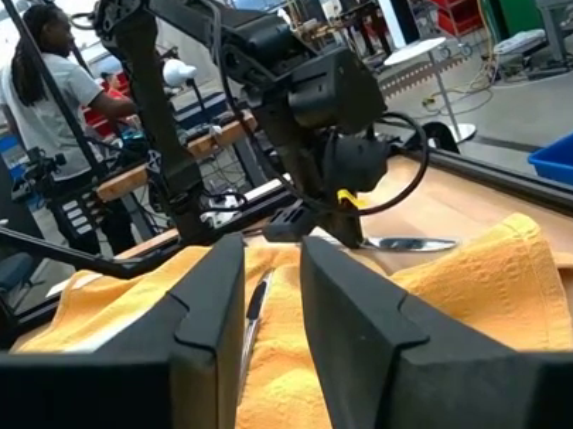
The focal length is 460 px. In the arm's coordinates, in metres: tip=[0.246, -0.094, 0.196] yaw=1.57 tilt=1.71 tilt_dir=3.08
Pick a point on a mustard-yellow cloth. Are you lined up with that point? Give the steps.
Mustard-yellow cloth: pixel (491, 283)
Spot straight below the gripper: below the image
Offset right in the image ≈ 0.122 m
Offset up in the image ≈ 0.205 m
Image right, in the arm's axes = (cos(yaw), sin(yaw)) = (cos(1.57), sin(1.57)) = (0.001, 1.000)
Image up, in the arm's axes = (-sin(yaw), cos(yaw)) = (-1.000, 0.001)
Move = offset right × image right + offset up × image up = 0.122 × (0.001, 1.000) + 0.205 × (-1.000, 0.001) = (-0.205, 0.122) m
Target = tip + move = (0.246, -0.094) + (-0.205, 0.122) = (0.041, 0.028) m
Length of the move = √((-0.205)² + 0.122²) = 0.239 m
Lined up (within 0.02 m)? 0.239 ≥ 0.02, so no
